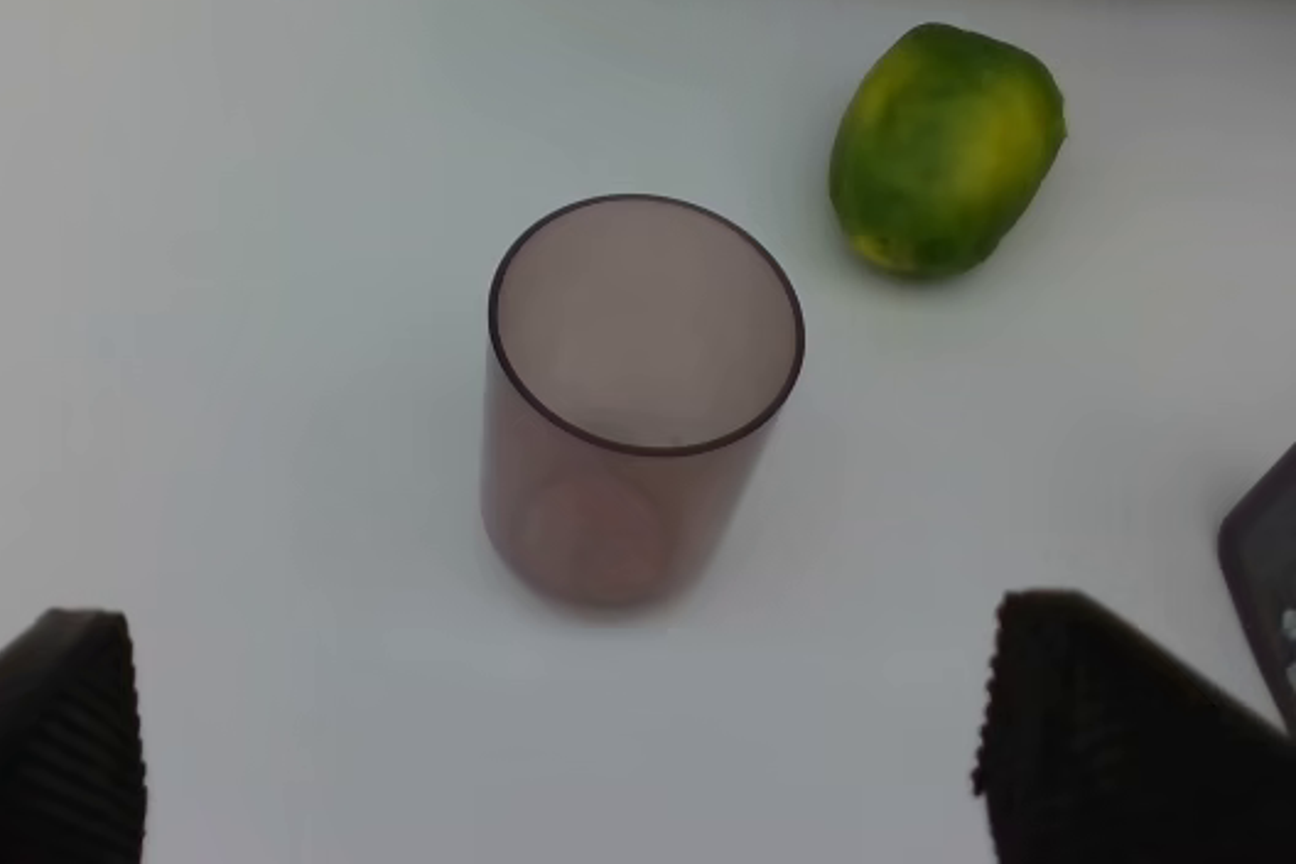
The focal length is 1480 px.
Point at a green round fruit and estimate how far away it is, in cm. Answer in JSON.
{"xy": [946, 150], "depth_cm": 42.8}
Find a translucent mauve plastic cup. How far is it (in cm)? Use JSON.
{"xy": [639, 398], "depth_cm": 38.6}
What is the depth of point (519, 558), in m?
0.380
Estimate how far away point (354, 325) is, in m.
0.441
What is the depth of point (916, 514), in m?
0.419
